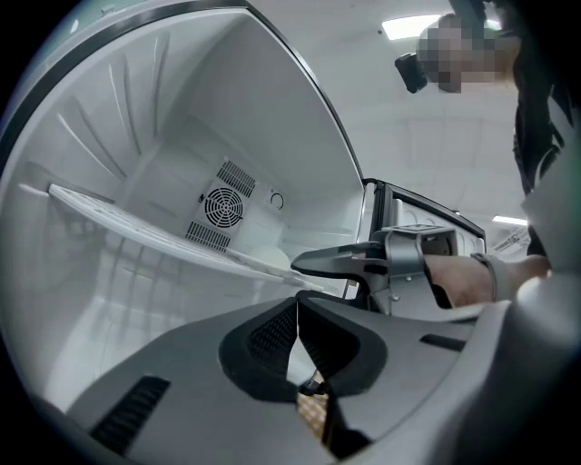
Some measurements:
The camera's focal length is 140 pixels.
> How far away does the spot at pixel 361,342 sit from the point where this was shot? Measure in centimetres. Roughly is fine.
Depth: 5 centimetres.
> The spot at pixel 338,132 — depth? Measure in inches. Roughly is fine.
Around 7 inches.
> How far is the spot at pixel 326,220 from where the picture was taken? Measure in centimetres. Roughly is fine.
31 centimetres or so.
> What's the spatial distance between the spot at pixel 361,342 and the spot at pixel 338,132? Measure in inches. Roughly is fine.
That's roughly 10 inches.
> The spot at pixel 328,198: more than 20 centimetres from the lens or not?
Yes.
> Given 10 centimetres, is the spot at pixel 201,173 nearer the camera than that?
No.
